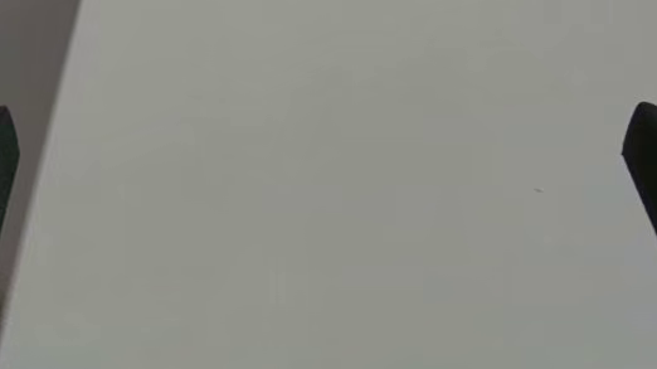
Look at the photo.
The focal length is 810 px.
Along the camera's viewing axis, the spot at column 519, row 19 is 53.1 centimetres out.
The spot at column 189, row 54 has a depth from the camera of 58.9 centimetres.
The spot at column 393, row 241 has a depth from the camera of 44.1 centimetres.
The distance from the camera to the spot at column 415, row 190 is 45.9 centimetres.
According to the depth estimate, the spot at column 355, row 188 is 47.1 centimetres from the camera.
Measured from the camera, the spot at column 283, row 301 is 43.2 centimetres away.
